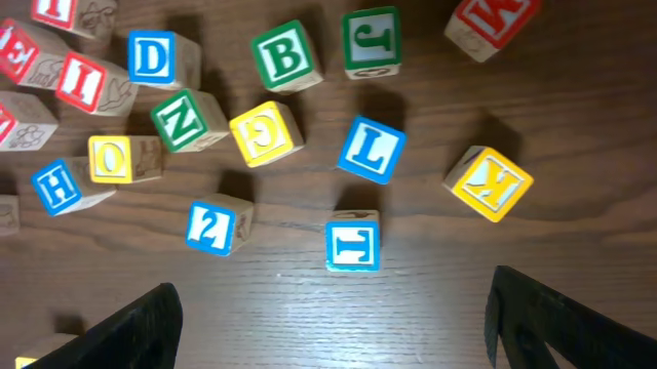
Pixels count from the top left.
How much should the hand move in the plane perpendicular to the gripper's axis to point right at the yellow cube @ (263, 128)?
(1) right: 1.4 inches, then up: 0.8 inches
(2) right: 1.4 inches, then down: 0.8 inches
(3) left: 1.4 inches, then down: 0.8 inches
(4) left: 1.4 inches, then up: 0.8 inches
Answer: (4)
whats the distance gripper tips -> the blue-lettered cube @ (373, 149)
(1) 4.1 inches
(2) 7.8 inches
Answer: (1)
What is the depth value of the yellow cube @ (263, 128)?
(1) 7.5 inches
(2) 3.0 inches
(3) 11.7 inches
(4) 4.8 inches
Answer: (1)
